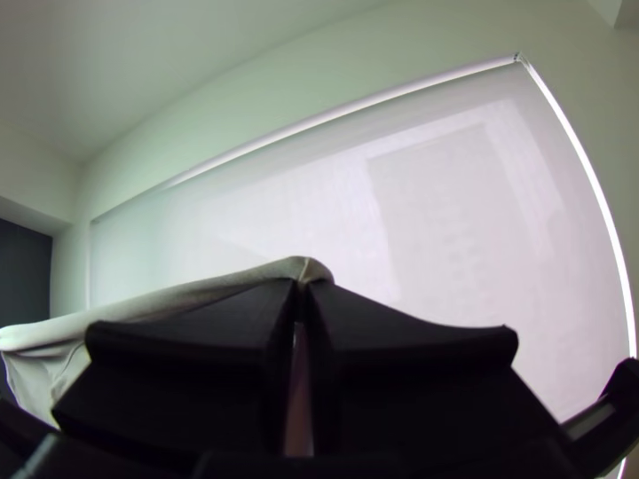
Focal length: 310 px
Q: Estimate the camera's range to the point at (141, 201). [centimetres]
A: Close to 101.2 cm.
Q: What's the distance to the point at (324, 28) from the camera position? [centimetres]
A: Close to 89.0 cm.
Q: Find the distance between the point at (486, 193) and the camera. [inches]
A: About 24.8 in from the camera.
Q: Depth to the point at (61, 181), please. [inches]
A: 48.3 in, roughly.
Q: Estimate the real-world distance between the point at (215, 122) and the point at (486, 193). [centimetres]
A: Roughly 87.1 cm.
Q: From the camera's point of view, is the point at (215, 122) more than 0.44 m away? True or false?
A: true
